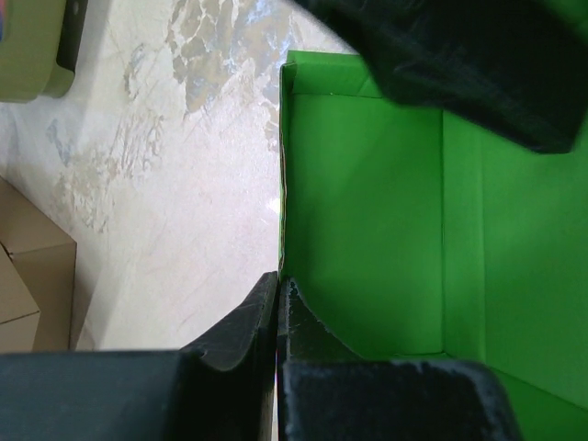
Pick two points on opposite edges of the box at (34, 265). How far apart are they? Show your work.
Actual size ≈ 6.1 cm
Endpoints: (12, 265), (74, 265)
Apparent size = 74 − 12 = 62 px
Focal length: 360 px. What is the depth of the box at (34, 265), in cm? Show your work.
Depth = focal length × actual size ÷ apparent size = 360 × 6.1 ÷ 62 = 35.4 cm
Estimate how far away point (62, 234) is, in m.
0.403
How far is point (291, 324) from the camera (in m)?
0.091
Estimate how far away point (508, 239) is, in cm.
13.1
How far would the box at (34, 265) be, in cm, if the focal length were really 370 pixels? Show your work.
Depth = focal length × actual size ÷ apparent size = 370 × 6.1 ÷ 62 = 36.4 cm
